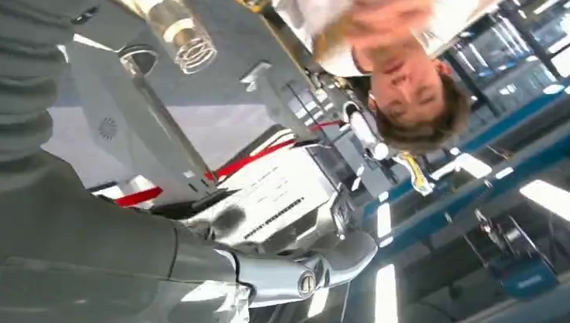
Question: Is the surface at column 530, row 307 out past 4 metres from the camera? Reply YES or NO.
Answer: NO

